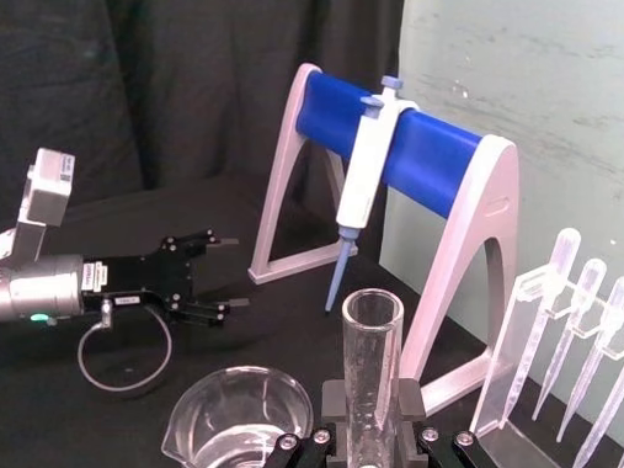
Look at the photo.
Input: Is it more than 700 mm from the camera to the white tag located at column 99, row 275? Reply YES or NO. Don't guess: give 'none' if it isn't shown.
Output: NO
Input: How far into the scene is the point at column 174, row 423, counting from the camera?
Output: 320 mm
